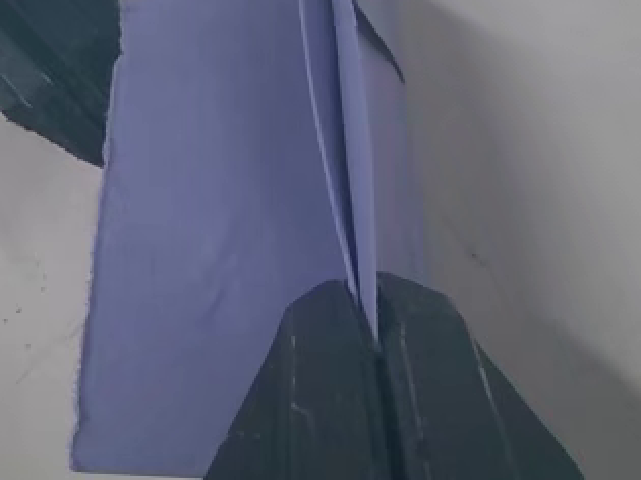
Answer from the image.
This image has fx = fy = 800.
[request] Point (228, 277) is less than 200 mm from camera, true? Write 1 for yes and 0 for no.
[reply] 1
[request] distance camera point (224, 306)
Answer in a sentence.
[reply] That's 103 mm.
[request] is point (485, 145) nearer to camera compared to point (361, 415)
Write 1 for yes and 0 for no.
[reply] 0
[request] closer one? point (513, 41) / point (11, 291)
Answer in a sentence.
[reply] That's point (513, 41).
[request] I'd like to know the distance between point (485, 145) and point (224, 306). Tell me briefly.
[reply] Approximately 52 mm.
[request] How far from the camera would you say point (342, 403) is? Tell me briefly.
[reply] Maybe 70 mm.
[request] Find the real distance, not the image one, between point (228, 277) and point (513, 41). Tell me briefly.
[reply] About 65 mm apart.
